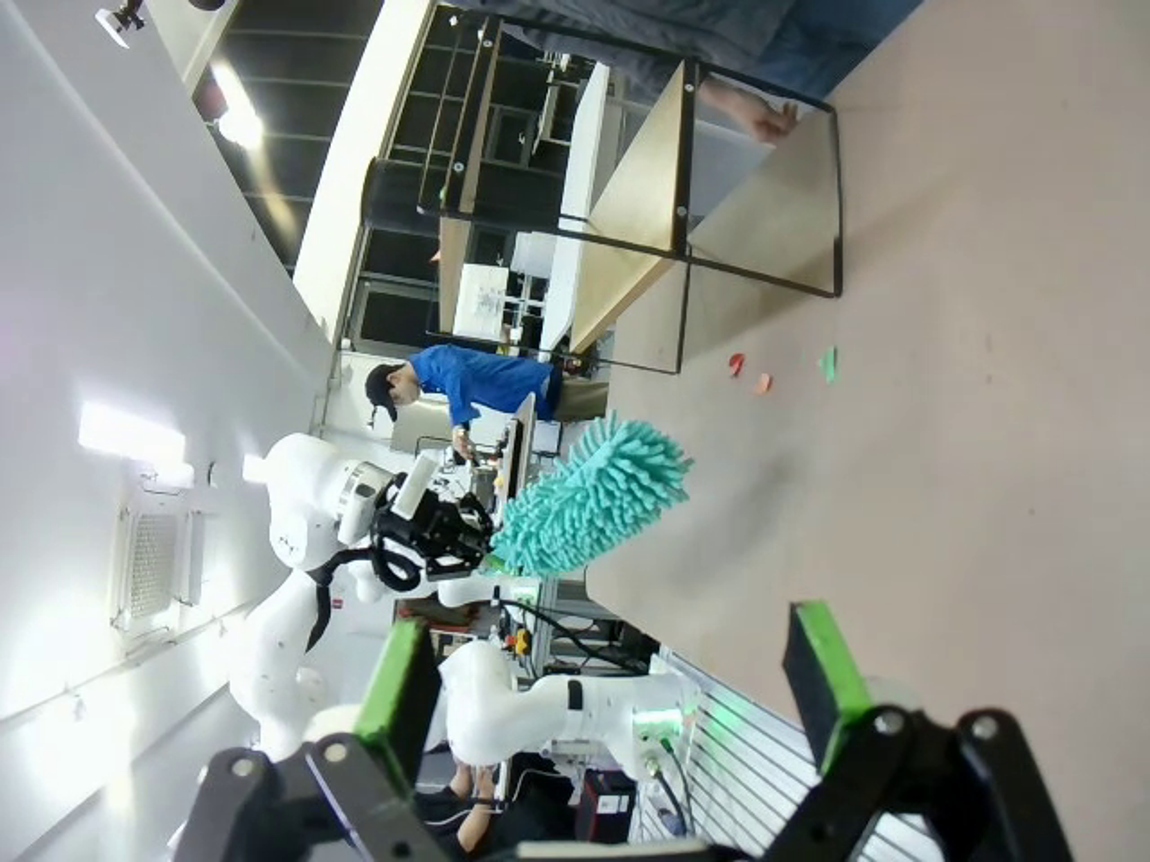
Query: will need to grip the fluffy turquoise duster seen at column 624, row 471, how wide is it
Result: Approx. 0.096m.
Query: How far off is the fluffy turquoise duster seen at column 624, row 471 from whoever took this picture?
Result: Approx. 0.587m.
